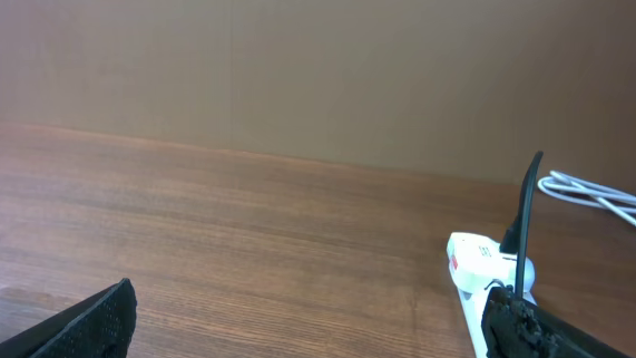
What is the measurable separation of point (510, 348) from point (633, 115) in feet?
2.135

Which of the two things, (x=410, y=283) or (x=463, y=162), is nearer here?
(x=410, y=283)

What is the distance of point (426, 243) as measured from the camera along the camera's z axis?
17.45 inches

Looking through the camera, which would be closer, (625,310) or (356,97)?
(625,310)

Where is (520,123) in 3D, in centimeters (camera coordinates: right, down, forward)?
(32.1, -8.8, 57.3)

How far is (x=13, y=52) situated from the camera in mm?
611

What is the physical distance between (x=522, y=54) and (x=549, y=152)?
170 mm

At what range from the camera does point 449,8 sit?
0.512 metres

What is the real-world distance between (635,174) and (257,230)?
0.609m

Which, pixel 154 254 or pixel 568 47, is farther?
pixel 568 47

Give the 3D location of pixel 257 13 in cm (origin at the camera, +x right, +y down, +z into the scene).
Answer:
(-9.2, -25.2, 54.2)

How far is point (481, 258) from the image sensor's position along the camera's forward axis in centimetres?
33.4

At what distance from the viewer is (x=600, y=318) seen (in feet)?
1.175

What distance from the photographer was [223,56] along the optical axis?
22.67 inches

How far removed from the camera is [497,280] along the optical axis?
323 mm

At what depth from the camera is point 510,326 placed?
8.4 centimetres

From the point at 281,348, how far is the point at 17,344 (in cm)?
25.9

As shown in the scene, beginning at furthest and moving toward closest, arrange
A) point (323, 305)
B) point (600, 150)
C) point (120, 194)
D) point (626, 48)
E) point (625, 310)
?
point (600, 150), point (626, 48), point (120, 194), point (625, 310), point (323, 305)

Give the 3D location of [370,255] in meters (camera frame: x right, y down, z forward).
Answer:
(0.059, 0.087, 0.413)

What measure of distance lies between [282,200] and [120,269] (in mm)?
218

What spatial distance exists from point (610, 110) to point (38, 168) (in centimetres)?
86.5

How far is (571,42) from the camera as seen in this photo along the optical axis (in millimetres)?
515

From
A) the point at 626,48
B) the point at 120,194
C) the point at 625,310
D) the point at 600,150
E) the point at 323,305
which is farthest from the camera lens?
the point at 600,150
